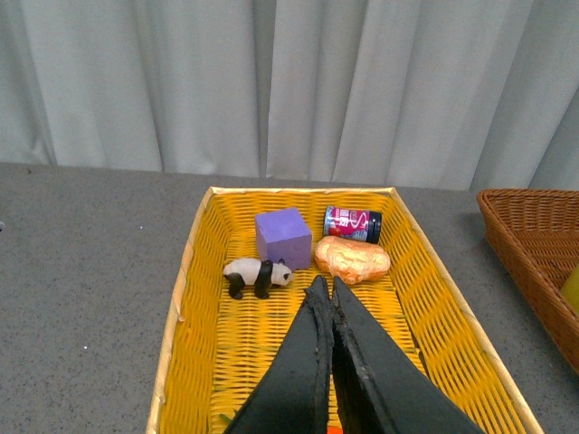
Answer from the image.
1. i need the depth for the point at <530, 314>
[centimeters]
about 44.1 centimeters
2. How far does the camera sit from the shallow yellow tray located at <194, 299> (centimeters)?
about 36.8 centimeters
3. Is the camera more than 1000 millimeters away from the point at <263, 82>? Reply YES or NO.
NO
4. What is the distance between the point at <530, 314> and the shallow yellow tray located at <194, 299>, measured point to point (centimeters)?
about 40.2 centimeters
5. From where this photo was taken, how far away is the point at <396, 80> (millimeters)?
about 560 millimeters
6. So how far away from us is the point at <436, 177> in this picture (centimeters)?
about 67.0 centimeters
